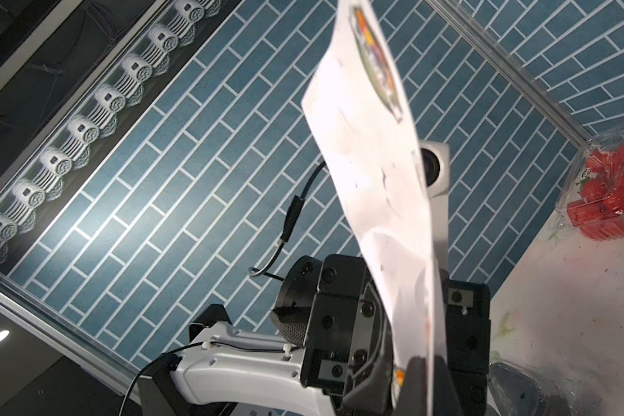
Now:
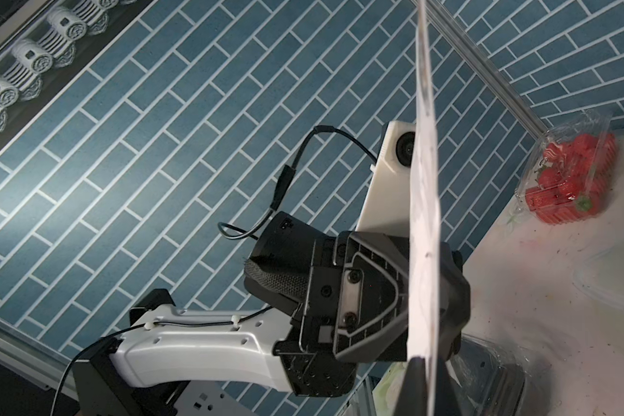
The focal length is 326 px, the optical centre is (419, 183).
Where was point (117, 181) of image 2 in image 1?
[177, 205]
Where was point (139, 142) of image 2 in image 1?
[195, 169]
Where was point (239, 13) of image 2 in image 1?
[280, 44]
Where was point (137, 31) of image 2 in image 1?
[193, 69]
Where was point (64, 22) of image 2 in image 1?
[134, 67]
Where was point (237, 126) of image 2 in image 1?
[280, 150]
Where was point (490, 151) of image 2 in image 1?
[528, 162]
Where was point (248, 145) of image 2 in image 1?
[290, 168]
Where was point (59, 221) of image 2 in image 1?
[130, 242]
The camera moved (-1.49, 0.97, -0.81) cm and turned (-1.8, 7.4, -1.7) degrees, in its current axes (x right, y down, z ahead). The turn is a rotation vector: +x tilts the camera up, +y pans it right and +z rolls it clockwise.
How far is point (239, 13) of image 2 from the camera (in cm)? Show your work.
In image 1: (280, 44)
Lens distortion: small, but non-square pixels can throw off triangulation
Depth ≈ 66.1 cm
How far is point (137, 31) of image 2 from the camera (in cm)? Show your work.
In image 1: (193, 69)
Lens distortion: small, but non-square pixels can throw off triangulation
Depth ≈ 61.3 cm
